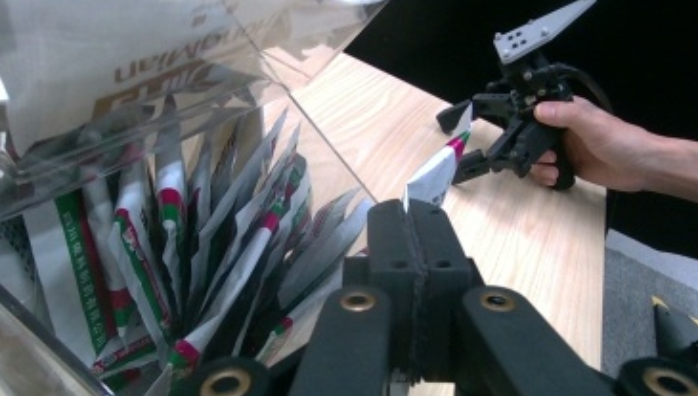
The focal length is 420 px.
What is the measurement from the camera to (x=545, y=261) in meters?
0.331

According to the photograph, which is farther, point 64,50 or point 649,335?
point 649,335

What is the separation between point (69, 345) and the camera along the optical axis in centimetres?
13.2

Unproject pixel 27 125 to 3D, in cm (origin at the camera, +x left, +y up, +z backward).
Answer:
(5.4, 1.2, -7.2)

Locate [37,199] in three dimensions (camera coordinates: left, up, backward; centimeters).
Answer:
(7.1, 0.0, -9.7)

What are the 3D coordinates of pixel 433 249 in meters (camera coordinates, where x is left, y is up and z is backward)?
(-0.018, -0.011, -0.087)

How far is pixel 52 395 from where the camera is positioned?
0.150 metres

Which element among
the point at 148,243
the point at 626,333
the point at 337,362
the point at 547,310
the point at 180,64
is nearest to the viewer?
the point at 337,362

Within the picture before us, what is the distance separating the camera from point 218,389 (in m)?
0.057

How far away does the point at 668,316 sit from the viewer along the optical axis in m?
1.367

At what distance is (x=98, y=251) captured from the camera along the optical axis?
13.7 centimetres

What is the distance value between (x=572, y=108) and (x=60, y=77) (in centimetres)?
36.1

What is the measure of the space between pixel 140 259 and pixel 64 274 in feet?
0.078

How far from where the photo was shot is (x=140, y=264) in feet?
0.415

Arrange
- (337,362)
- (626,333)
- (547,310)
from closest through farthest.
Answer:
(337,362), (547,310), (626,333)

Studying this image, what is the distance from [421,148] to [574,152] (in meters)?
0.146

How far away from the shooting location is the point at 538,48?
0.343m

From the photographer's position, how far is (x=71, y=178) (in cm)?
10.1

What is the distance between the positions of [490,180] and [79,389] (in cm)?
35.9

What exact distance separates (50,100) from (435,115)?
45.3 centimetres

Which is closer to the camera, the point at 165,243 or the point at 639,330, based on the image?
the point at 165,243

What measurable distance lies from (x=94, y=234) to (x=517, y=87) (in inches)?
13.39

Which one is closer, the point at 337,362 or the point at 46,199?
the point at 337,362
